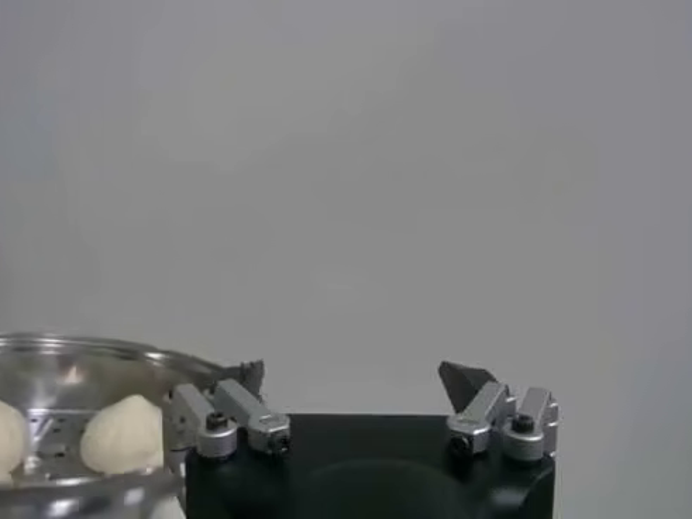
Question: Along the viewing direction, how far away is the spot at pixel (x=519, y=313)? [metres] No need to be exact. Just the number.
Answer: 0.51

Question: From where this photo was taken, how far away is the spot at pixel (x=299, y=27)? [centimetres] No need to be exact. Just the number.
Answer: 56

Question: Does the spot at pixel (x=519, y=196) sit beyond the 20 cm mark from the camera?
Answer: Yes

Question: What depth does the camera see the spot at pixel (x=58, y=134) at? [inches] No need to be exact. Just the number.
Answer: 25

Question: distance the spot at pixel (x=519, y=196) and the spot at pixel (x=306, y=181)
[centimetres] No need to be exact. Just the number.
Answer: 24

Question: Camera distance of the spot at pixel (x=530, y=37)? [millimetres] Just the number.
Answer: 513

